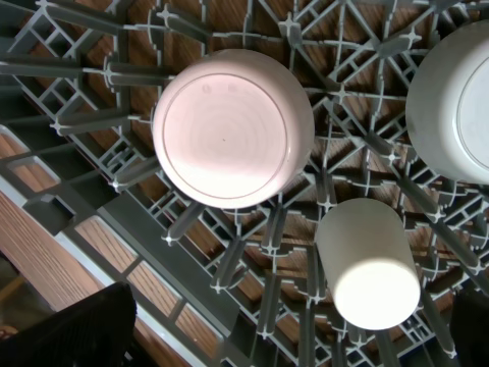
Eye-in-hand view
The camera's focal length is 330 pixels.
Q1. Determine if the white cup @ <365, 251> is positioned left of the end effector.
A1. no

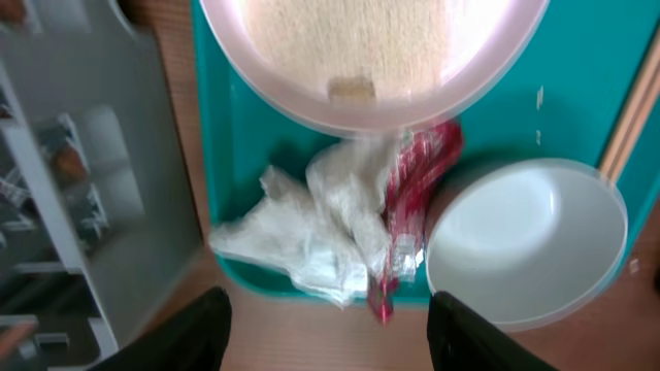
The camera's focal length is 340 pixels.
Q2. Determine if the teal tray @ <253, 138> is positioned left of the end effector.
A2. yes

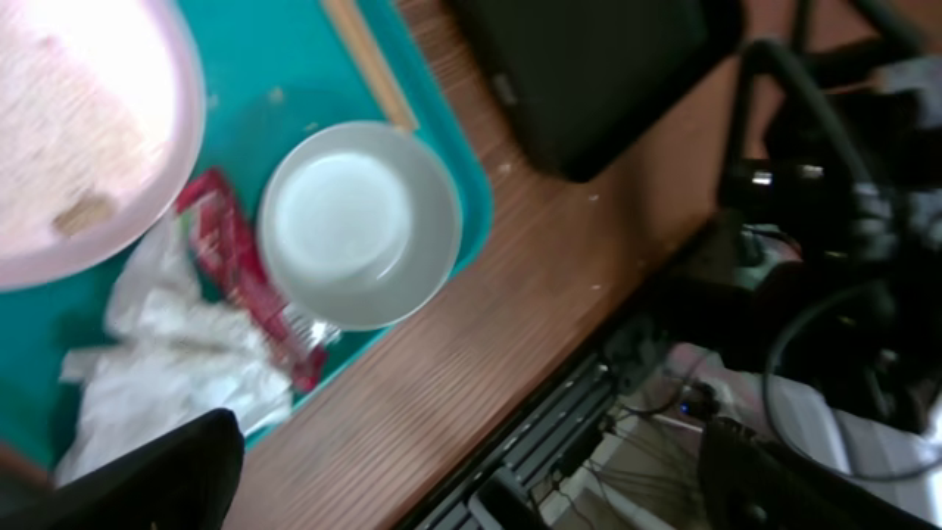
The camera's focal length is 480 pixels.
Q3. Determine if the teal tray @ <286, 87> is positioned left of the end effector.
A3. yes

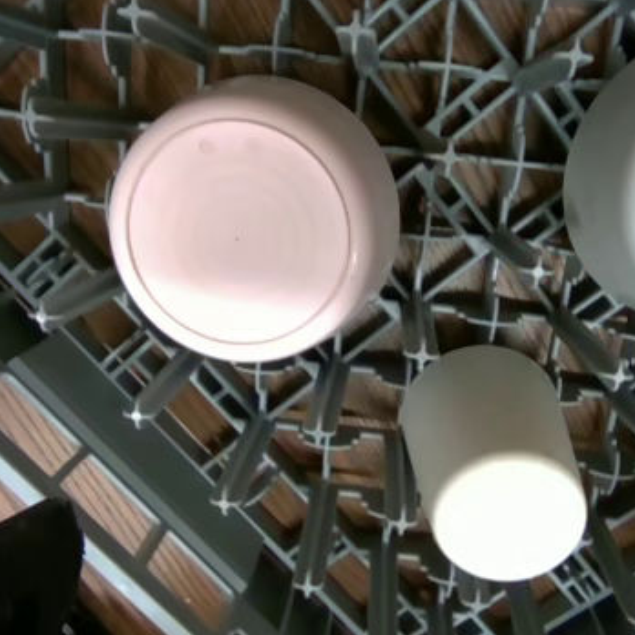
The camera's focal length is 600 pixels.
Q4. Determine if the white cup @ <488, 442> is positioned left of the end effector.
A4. no

